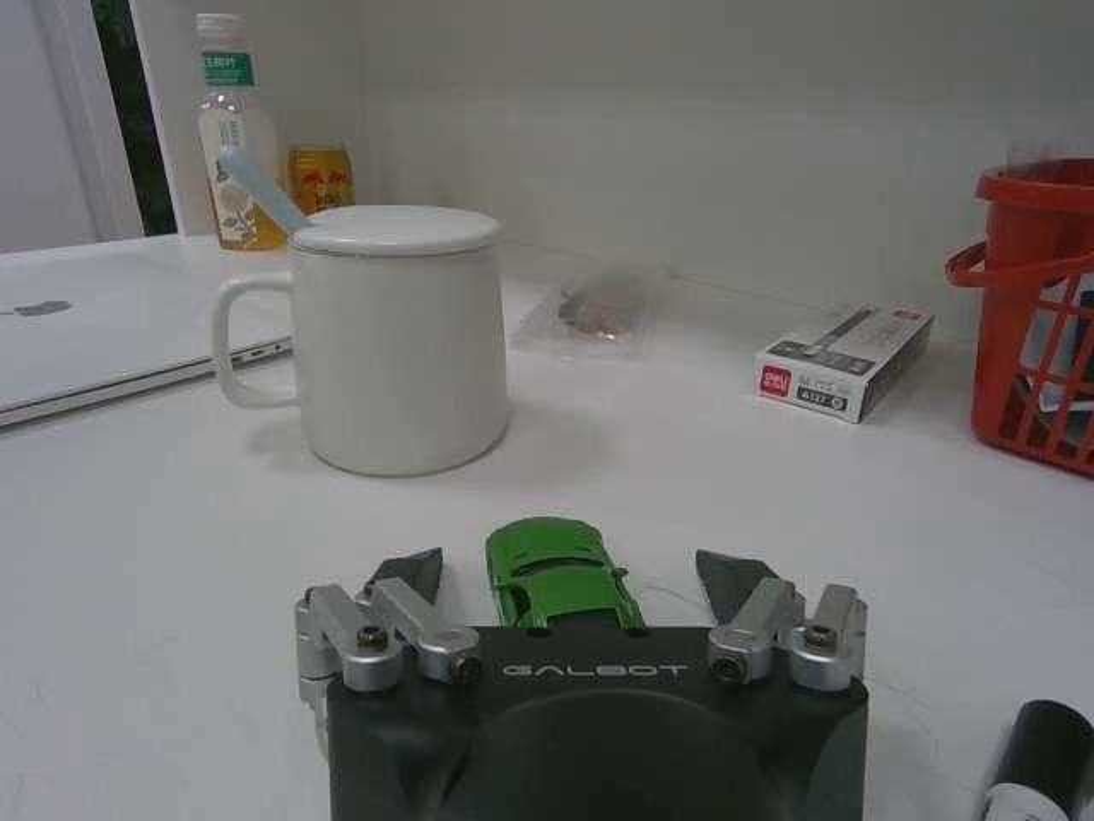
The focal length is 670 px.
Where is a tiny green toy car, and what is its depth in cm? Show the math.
Pixel: (554, 575)
Endpoints: (488, 572), (626, 572)
Apparent span = 626 - 488 = 138 px
Real span ~ 4.2 cm
Depth = focal length * real span / apparent span = 670 * 4.2 / 138 = 20.4 cm
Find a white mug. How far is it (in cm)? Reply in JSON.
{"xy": [395, 337], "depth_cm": 25.2}
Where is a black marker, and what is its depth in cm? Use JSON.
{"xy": [1036, 763], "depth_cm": 14.4}
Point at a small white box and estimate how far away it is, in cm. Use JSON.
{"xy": [845, 358], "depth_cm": 34.7}
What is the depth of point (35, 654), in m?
0.19
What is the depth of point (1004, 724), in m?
0.17
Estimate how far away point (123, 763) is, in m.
0.16
